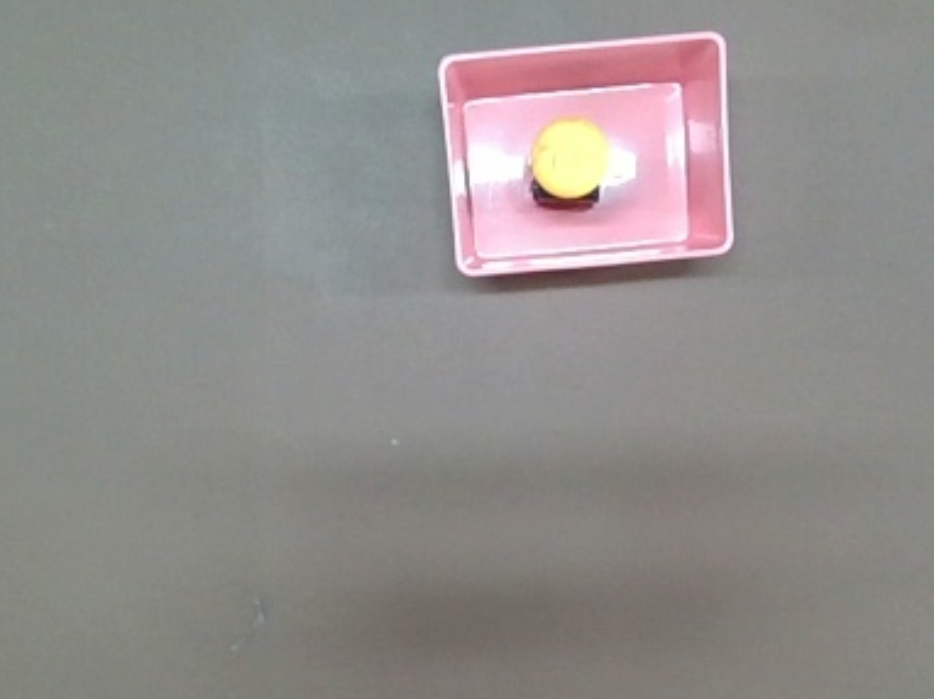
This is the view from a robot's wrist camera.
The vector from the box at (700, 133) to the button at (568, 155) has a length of 96 millimeters.
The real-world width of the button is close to 38 millimeters.
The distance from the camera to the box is 516 millimeters.
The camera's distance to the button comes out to 466 millimeters.
